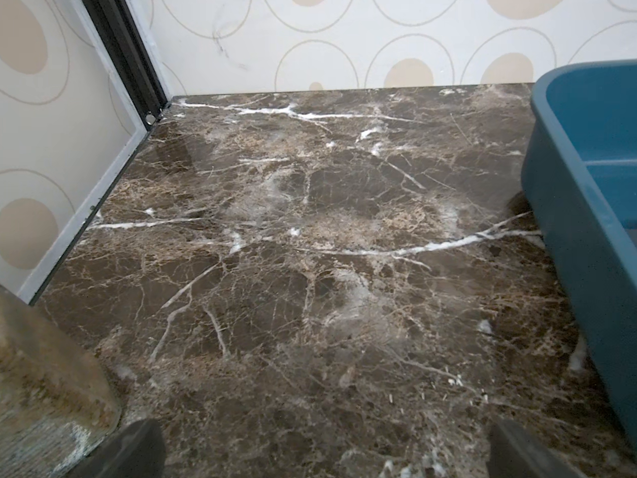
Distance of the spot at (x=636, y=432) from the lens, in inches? 5 in
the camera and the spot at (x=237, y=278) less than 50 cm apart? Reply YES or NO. YES
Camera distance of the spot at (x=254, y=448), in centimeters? 17 cm
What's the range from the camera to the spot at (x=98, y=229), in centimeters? 27 cm
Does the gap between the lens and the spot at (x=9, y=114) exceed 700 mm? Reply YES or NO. NO
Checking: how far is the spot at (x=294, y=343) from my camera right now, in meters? 0.20 m
